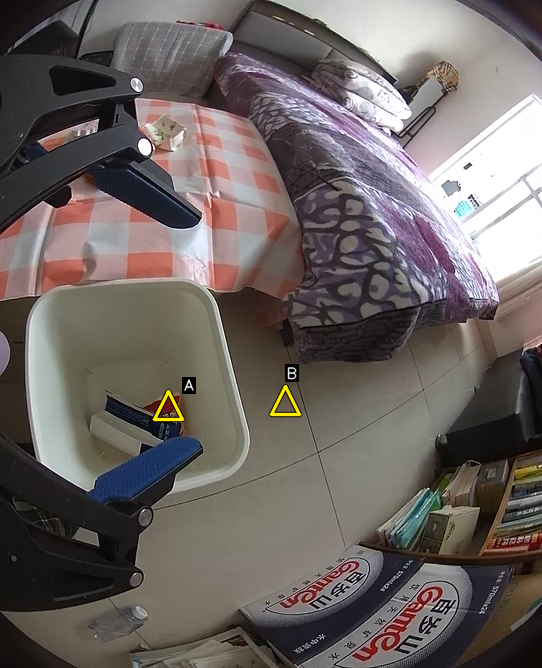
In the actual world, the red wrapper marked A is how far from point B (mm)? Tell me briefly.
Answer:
Close to 280 mm.
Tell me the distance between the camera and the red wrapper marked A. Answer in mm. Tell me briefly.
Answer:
That's 409 mm.
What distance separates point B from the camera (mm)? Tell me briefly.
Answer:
I'd estimate 588 mm.
